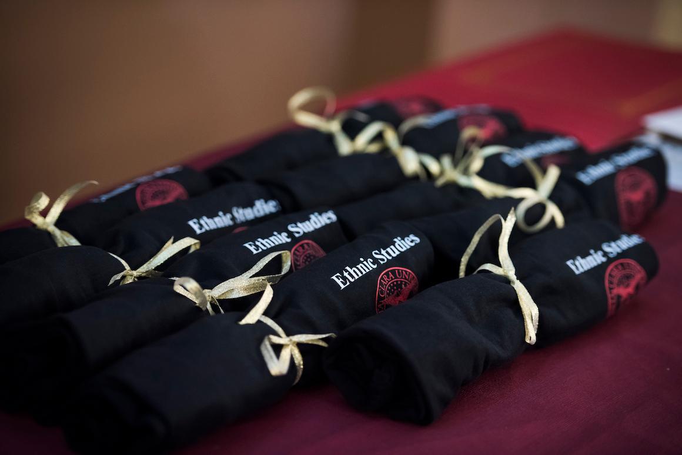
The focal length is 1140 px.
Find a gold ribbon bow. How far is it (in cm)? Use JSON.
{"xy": [507, 271], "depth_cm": 92.9}
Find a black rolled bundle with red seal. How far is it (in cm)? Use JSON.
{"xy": [488, 319], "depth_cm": 89.8}
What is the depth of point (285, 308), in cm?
88.2
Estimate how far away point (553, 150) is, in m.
1.218
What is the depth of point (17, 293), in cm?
86.0
